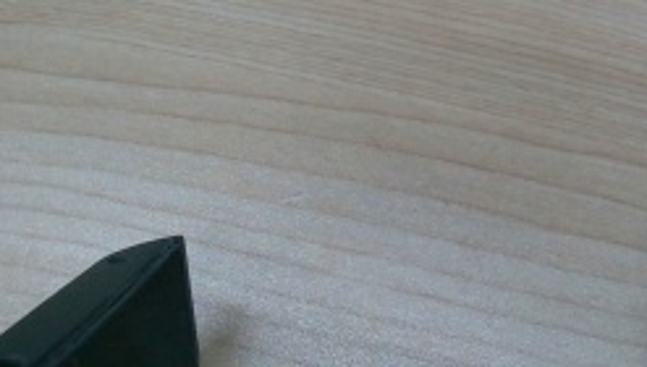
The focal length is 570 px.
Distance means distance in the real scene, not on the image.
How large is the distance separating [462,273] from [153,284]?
0.174 ft

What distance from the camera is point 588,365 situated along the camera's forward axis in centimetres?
8.8

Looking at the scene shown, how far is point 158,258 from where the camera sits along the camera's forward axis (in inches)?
2.94

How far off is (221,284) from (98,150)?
0.136ft

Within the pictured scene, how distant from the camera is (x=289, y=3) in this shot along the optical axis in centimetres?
14.0

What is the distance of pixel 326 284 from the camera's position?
10.2 centimetres

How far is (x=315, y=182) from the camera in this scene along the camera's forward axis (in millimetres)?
114

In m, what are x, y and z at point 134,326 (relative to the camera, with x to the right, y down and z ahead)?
(-0.022, 0.017, 0.069)

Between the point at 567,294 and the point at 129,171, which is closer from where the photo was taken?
the point at 567,294

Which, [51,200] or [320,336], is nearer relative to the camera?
[320,336]

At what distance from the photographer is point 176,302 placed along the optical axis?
0.078 metres

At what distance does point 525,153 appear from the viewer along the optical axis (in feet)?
0.363

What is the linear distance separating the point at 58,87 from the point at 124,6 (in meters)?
0.026

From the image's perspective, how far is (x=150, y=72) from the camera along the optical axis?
13.4 cm

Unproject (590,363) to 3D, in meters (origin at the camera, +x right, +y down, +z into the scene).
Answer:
(0.045, 0.030, 0.088)

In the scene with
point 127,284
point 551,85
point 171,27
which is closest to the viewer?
point 127,284

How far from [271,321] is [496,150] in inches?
2.15

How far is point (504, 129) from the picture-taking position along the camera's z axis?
11.4 centimetres

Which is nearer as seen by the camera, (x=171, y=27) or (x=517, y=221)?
(x=517, y=221)

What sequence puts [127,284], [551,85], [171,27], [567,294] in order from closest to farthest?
[127,284], [567,294], [551,85], [171,27]

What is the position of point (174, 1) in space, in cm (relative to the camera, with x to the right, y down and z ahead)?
(-3.5, -4.3, 14.5)

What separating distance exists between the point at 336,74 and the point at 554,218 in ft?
0.183

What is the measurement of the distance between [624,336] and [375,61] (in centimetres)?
7.6
